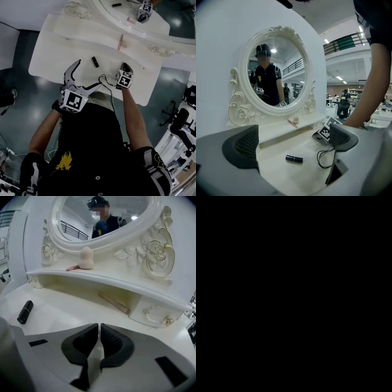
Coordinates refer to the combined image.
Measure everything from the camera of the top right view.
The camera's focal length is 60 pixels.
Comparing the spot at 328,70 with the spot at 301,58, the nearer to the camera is the spot at 301,58.
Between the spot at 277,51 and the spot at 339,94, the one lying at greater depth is the spot at 339,94.
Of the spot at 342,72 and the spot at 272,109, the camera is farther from the spot at 342,72.
